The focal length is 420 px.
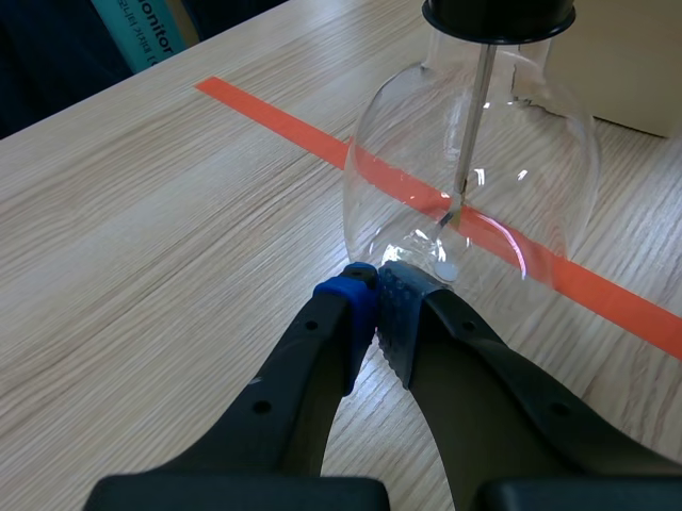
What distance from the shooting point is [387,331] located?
120mm

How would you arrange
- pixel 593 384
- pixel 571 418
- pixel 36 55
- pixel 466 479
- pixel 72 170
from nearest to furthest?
pixel 571 418 → pixel 466 479 → pixel 593 384 → pixel 72 170 → pixel 36 55

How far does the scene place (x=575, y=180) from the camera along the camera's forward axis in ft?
0.757

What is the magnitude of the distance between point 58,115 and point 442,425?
0.373 meters

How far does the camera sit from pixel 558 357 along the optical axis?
0.559 ft

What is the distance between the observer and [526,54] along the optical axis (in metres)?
0.109

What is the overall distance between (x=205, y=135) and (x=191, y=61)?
0.118 meters

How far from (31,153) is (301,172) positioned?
0.669 feet

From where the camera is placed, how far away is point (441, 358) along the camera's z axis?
92 millimetres

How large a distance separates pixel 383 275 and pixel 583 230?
14.2cm

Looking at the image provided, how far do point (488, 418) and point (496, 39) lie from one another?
0.293 ft

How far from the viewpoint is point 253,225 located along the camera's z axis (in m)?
0.234

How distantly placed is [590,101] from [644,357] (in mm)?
168

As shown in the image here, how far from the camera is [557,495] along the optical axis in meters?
0.043

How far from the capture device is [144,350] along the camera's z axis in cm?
19.2

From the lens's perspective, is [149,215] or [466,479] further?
[149,215]

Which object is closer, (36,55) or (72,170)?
(72,170)

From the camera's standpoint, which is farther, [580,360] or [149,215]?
[149,215]

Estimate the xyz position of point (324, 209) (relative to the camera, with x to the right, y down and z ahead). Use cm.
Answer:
(-1.1, -3.1, 23.6)

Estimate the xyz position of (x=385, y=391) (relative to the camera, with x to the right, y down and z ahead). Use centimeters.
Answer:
(1.6, 5.1, 16.9)

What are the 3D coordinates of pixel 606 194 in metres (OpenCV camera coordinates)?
(0.141, -0.038, 0.223)

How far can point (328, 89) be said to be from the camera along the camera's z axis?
0.313 meters

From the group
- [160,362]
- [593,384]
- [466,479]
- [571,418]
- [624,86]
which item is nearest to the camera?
[571,418]
